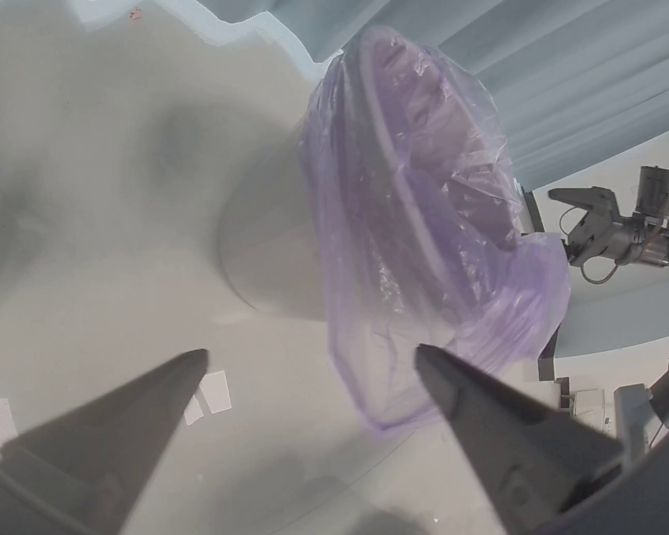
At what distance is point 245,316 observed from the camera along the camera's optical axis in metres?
0.288

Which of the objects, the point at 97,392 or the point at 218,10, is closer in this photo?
the point at 97,392

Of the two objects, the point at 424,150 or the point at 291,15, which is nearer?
the point at 424,150

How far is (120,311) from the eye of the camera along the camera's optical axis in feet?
0.660

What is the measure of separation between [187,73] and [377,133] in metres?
0.337

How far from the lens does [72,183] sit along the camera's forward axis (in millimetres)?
176

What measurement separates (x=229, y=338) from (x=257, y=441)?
0.121m

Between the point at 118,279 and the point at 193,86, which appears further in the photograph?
the point at 193,86

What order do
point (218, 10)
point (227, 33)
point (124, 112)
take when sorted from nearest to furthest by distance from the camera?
point (124, 112) < point (218, 10) < point (227, 33)

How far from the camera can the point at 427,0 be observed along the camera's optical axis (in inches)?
13.18

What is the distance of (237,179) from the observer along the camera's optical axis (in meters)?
0.305

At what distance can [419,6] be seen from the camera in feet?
1.143

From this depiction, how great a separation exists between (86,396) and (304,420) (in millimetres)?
235

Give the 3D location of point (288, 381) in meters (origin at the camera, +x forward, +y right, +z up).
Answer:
(0.308, -0.052, -0.136)

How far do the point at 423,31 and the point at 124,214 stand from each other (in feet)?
1.944

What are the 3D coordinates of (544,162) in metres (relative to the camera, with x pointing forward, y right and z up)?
(1.349, 1.323, 0.583)

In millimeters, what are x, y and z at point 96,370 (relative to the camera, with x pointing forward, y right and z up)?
(177, -202, -101)

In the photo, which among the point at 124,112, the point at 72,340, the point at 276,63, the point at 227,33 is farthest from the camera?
the point at 276,63

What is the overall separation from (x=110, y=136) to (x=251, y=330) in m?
0.266

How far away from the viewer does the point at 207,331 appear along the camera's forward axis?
25.7 cm

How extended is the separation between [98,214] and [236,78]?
0.282m

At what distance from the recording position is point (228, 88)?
309 mm

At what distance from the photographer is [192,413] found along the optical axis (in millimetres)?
236
